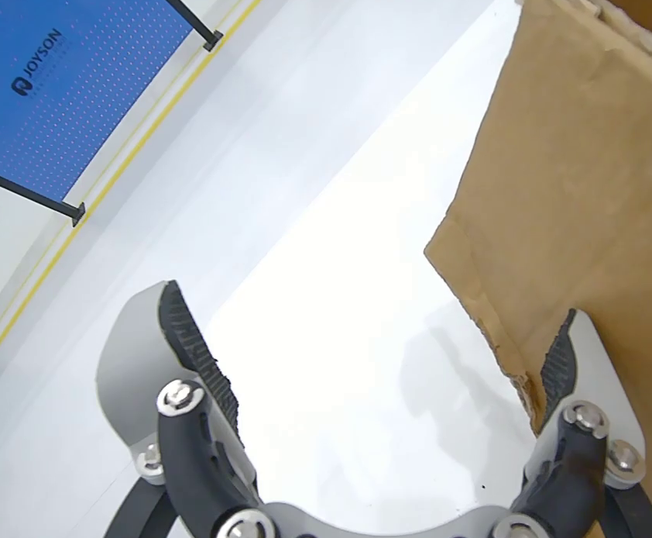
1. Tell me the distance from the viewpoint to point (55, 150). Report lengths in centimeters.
around 237.4 centimeters
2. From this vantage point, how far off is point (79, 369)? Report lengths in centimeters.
around 191.4 centimeters
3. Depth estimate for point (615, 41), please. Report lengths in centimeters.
around 7.1 centimeters
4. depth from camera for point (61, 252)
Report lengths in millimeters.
around 2542 millimeters
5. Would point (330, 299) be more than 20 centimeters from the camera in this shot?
yes
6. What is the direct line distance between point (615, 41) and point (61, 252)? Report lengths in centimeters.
around 302.0 centimeters
